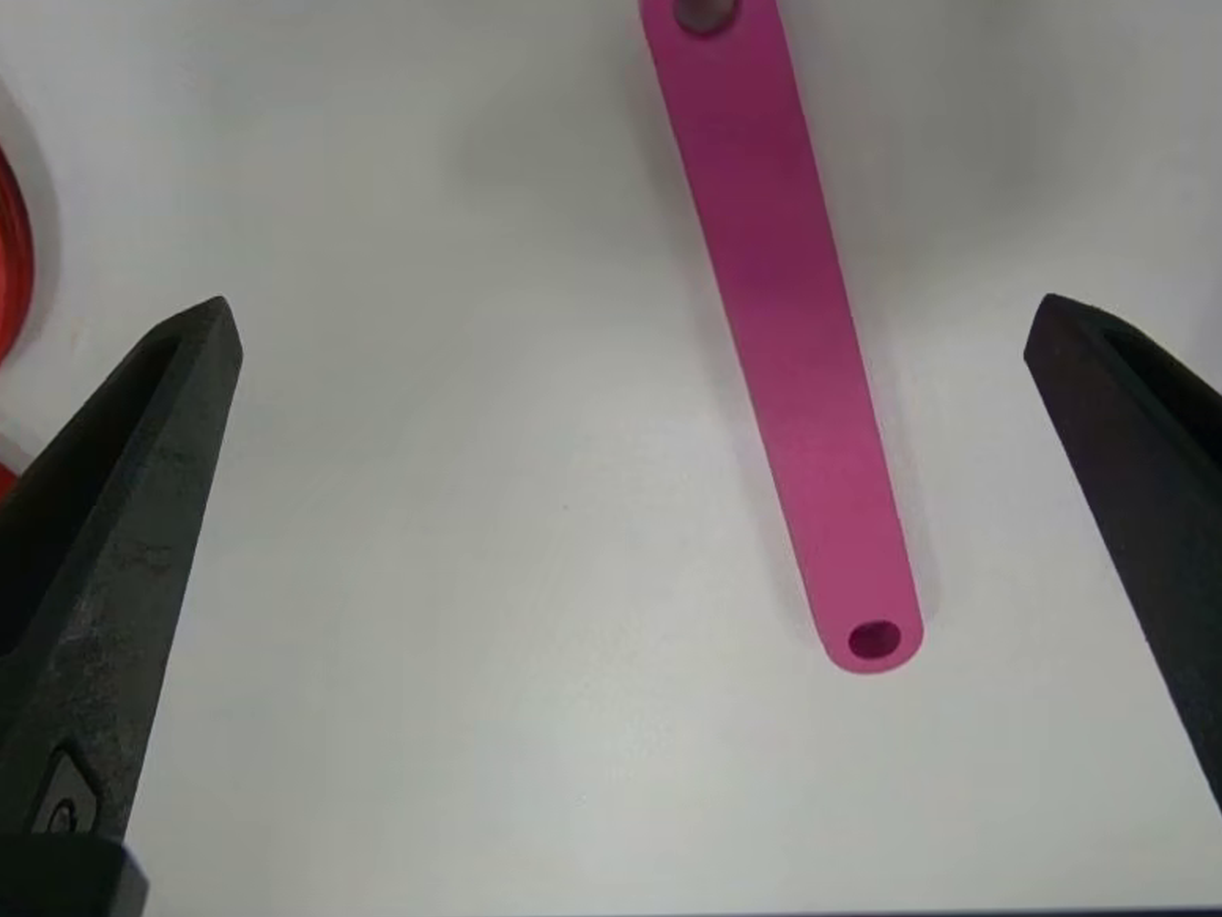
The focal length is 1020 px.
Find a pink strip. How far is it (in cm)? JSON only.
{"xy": [725, 70], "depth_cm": 13.7}
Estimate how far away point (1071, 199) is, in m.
0.150
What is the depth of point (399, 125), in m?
0.147
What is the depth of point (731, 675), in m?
0.191
